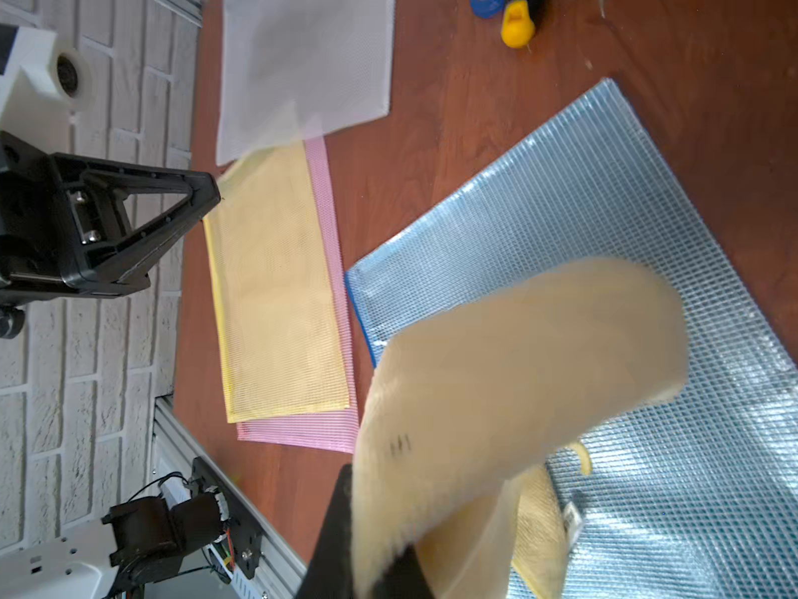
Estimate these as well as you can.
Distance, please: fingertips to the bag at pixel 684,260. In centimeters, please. 19.8 centimeters.
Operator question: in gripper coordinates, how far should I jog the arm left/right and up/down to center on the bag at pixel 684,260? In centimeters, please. Right: 16.3 centimeters; up: 2.2 centimeters.
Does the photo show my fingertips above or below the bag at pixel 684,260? Below.
